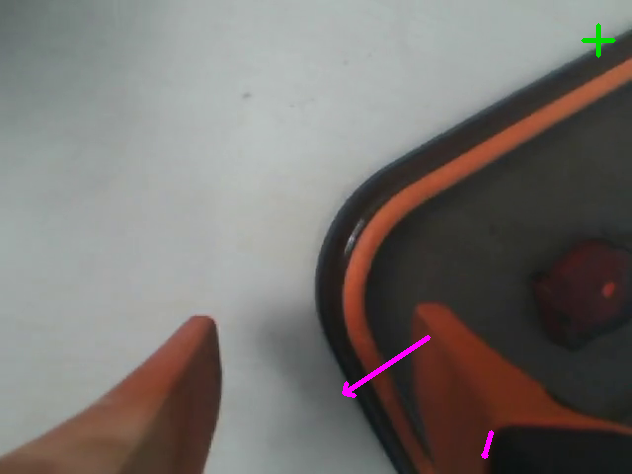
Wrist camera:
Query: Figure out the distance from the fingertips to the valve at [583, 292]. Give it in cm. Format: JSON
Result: {"answer_cm": 10.9}
